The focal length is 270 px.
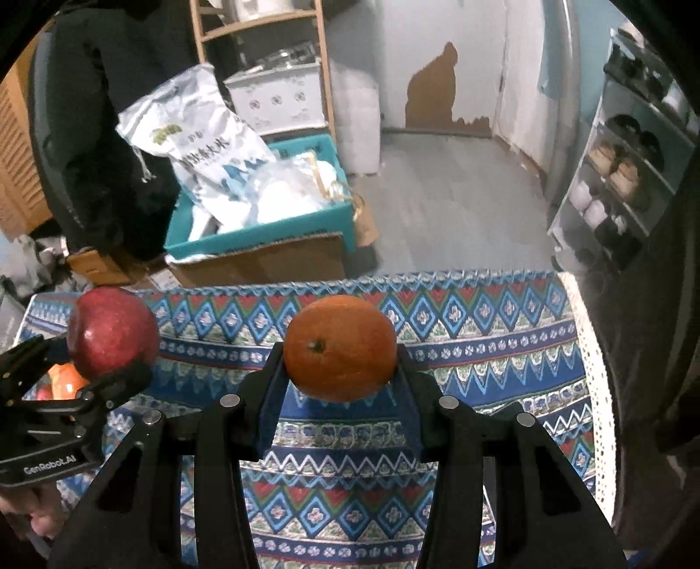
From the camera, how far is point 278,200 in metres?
0.46

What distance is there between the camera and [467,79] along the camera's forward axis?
103.8 cm

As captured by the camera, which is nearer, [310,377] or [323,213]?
[310,377]

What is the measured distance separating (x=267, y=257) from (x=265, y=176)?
5.77 inches

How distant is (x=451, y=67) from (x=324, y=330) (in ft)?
5.20

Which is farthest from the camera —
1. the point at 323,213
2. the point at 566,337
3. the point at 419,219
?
the point at 419,219

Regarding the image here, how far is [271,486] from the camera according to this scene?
204 millimetres

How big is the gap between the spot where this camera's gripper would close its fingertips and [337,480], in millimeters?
169

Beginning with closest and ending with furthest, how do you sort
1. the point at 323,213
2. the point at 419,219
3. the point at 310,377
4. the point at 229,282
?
the point at 310,377 < the point at 323,213 < the point at 229,282 < the point at 419,219

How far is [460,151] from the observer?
1.22 m

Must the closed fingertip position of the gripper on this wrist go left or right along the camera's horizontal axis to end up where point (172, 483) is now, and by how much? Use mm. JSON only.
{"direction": "left", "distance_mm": 45}

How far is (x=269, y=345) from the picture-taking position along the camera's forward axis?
0.28m

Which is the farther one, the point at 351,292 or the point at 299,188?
the point at 299,188

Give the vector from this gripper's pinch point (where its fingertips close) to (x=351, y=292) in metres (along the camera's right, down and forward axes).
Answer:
(0.014, -0.027, 0.166)

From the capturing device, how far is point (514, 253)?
79.7 centimetres

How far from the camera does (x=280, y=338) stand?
286 millimetres

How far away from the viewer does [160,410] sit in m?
0.23

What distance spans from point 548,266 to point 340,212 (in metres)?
0.82

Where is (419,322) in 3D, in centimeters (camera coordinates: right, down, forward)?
(8.6, 4.2, 27.7)

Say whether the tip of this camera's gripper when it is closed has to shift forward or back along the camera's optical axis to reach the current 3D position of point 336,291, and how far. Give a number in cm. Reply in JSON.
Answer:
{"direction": "forward", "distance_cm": 16.8}

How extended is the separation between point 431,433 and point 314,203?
43.2 centimetres

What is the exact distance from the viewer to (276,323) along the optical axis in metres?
0.29

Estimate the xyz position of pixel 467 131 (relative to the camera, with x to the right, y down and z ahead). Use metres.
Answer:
(0.783, -0.920, 1.321)

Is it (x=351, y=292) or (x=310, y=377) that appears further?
(x=351, y=292)

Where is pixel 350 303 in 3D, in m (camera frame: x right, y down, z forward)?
(0.005, 0.008, 0.105)

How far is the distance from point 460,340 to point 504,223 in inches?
33.37

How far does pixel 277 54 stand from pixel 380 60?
81.5 centimetres
